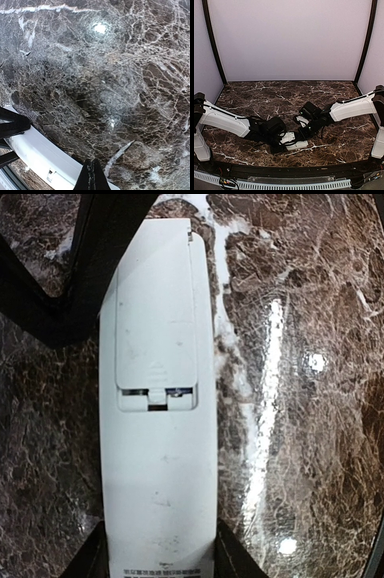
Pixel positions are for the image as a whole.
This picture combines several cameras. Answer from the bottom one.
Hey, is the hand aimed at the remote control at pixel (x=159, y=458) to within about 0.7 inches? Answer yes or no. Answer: No
